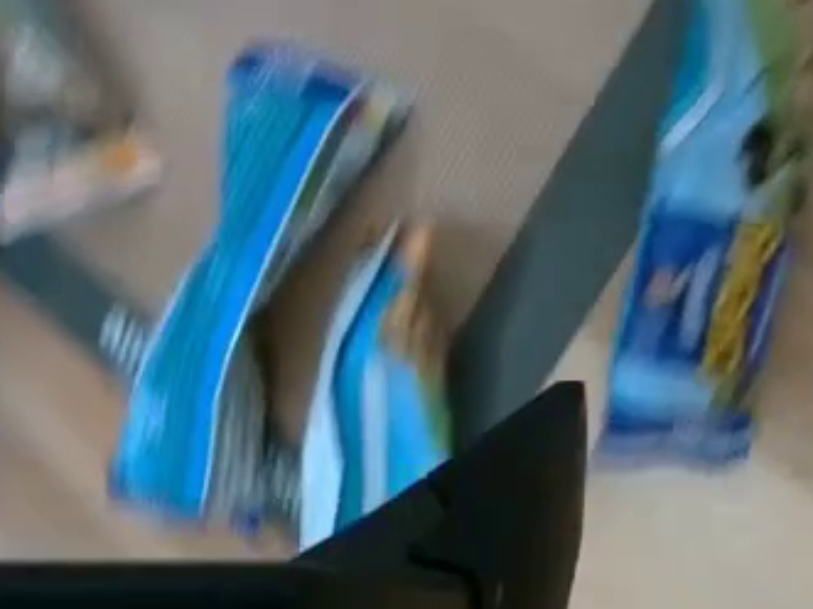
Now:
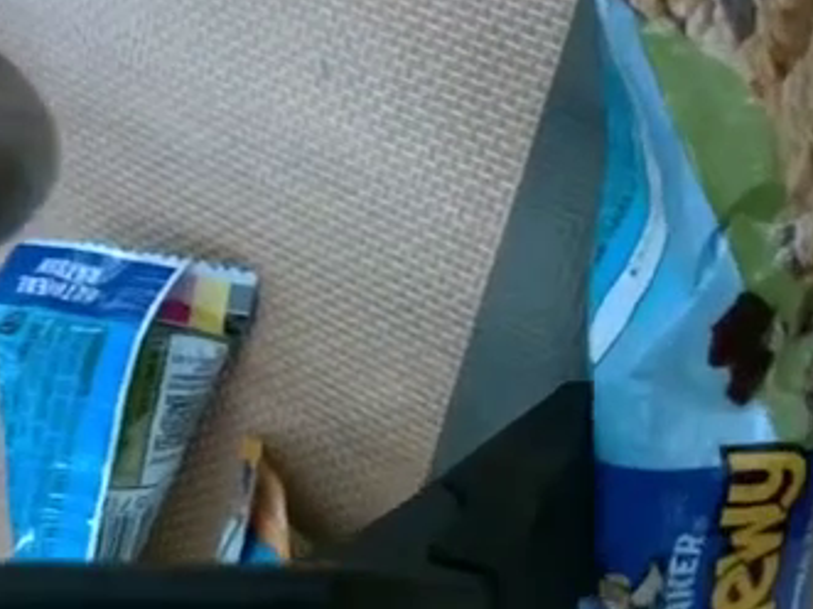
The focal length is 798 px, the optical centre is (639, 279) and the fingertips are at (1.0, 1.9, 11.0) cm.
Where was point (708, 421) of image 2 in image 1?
[728, 196]
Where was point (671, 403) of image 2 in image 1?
[709, 178]
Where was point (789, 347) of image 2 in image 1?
[780, 166]
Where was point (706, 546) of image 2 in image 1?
[713, 274]
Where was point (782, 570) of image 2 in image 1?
[754, 306]
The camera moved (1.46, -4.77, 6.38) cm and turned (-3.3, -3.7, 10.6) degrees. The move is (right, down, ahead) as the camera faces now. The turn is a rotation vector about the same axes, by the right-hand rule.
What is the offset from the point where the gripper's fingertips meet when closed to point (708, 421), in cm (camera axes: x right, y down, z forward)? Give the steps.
Match in image 1: (728, 196)
Lens distortion: small
Corrected for the turn = (728, 196) rotated by (3.3, 3.7, -10.6) degrees = (760, 128)
Disparity in y = 128 - 421 = -293 px
Pixels from centre = 128 - 279 = -151 px
Depth = (focal length × move down - pixels from centre × move ahead) / disparity = (798 × (-4.77) - (-151) × 6.38) / (-293) = (-3806.46 - (-963.38)) / (-293) = -2843.08 / (-293) = 9.7 cm
Right of the camera = (x - centre x) × depth / focal length = (708 - 639) × 9.7 / 798 = 0.8 cm
Down from the camera = (y - centre y) × depth / focal length = (421 - 279) × 9.7 / 798 = 1.7 cm
From the fingertips = (right, down, depth) - fingertips = (0.8, 1.7, 9.7) - (1.0, 1.9, 11.0) = (-0.2, -0.2, -1.3) cm
Between the fingers? yes
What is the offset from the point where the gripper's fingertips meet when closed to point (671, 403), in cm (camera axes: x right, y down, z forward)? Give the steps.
Match in image 1: (709, 178)
Lens distortion: small
Corrected for the turn = (709, 178) rotated by (3.3, 3.7, -10.6) degrees = (737, 114)
Disparity in y = 114 - 403 = -289 px
Pixels from centre = 114 - 279 = -165 px
Depth = (focal length × move down - pixels from centre × move ahead) / disparity = (798 × (-4.77) - (-165) × 6.38) / (-289) = (-3806.46 - (-1052.7)) / (-289) = -2753.76 / (-289) = 9.5 cm
Right of the camera = (x - centre x) × depth / focal length = (671 - 639) × 9.5 / 798 = 0.4 cm
Down from the camera = (y - centre y) × depth / focal length = (403 - 279) × 9.5 / 798 = 1.5 cm
From the fingertips = (right, down, depth) - fingertips = (0.4, 1.5, 9.5) - (1.0, 1.9, 11.0) = (-0.6, -0.4, -1.5) cm
Between the fingers? yes
